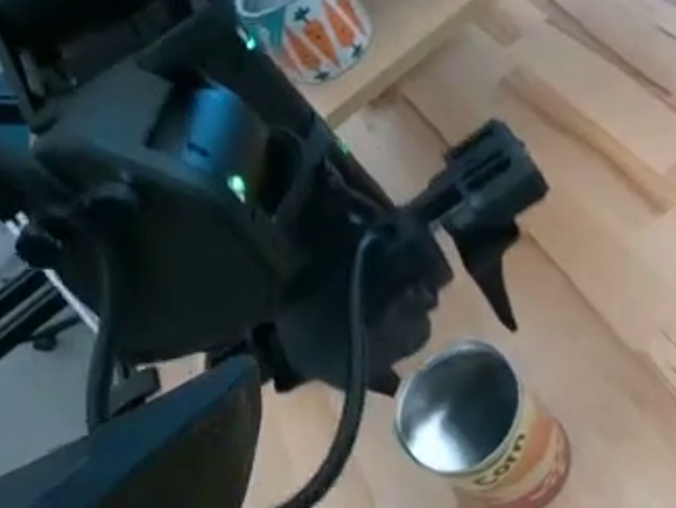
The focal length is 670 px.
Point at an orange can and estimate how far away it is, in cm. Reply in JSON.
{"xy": [480, 434], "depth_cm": 32.2}
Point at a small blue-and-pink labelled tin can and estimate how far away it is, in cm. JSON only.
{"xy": [305, 19], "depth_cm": 39.1}
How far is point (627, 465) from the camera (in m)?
0.38
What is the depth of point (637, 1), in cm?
55.6
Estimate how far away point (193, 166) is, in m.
0.18
